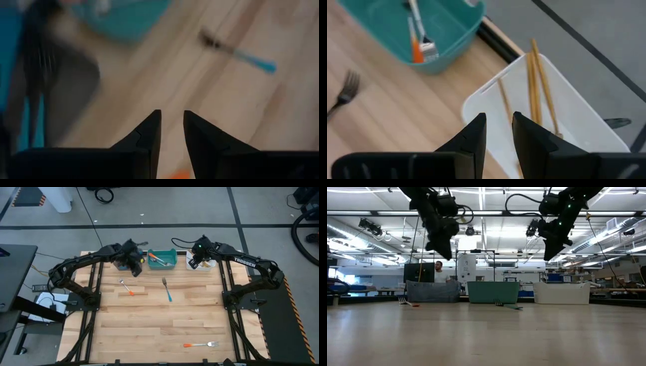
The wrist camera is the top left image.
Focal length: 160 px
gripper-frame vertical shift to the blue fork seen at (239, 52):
0.021 m up
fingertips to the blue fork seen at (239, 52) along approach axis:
0.210 m
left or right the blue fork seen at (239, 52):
right
